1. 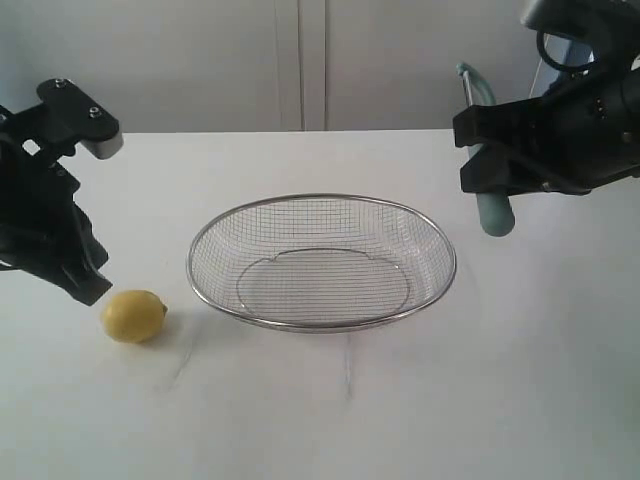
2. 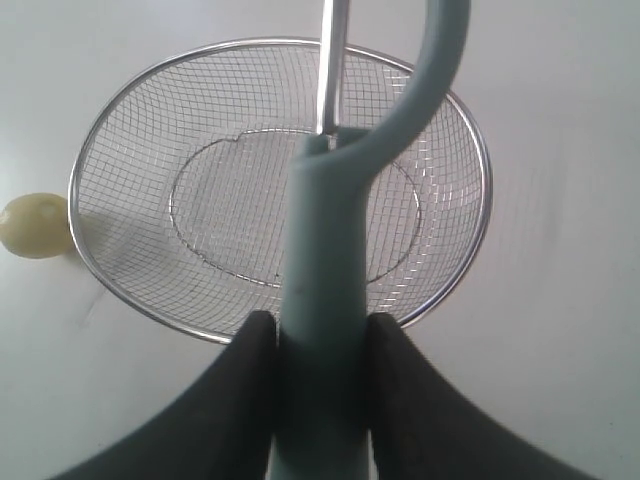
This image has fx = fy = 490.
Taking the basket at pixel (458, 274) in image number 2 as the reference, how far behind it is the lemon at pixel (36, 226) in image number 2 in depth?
Roughly 130 mm farther from the camera.
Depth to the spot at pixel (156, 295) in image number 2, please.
366 mm, roughly.
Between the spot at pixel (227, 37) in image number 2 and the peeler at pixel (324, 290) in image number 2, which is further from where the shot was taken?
The spot at pixel (227, 37) in image number 2 is the farther one.
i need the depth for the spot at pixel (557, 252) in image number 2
320 mm.
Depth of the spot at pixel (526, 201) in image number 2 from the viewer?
About 335 mm from the camera.
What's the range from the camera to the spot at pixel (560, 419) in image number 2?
The depth is 292 mm.
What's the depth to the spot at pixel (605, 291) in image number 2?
Depth: 304 mm.
